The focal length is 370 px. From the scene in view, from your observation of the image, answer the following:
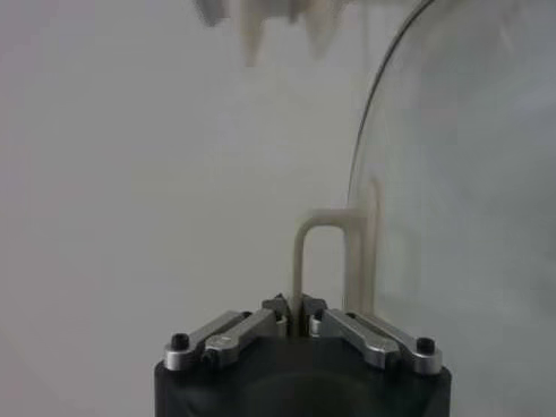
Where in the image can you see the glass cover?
(503, 204)

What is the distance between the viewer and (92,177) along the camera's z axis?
1.621ft

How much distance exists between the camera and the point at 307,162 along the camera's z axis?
46.3cm

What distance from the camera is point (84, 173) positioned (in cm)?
49.5

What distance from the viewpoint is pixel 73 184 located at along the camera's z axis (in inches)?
19.56

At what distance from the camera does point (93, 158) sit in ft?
1.62

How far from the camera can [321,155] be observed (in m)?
0.46
